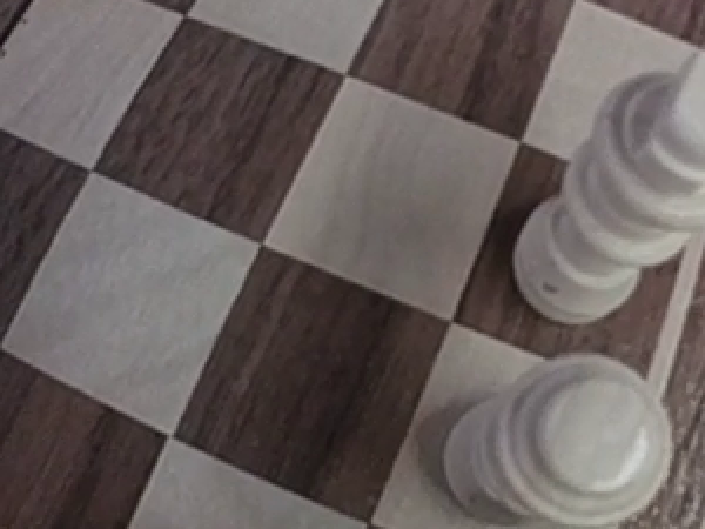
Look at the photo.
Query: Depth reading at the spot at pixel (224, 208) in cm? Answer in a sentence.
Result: I'd estimate 11.8 cm.
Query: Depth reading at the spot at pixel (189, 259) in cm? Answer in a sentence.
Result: I'd estimate 11.6 cm.
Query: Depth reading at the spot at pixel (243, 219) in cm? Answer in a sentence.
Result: I'd estimate 11.7 cm.
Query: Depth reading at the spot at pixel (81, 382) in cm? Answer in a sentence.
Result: I'd estimate 11.1 cm.
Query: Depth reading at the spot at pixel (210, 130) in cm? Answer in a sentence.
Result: I'd estimate 12.2 cm.
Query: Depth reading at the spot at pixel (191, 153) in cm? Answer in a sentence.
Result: I'd estimate 12.1 cm.
